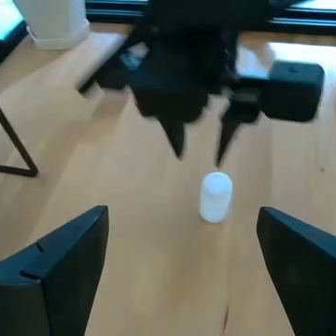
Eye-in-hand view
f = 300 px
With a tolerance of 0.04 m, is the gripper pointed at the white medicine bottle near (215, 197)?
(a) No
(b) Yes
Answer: (a) No
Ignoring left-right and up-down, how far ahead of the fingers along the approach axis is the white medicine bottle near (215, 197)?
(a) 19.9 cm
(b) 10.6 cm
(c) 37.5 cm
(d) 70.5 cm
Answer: (a) 19.9 cm
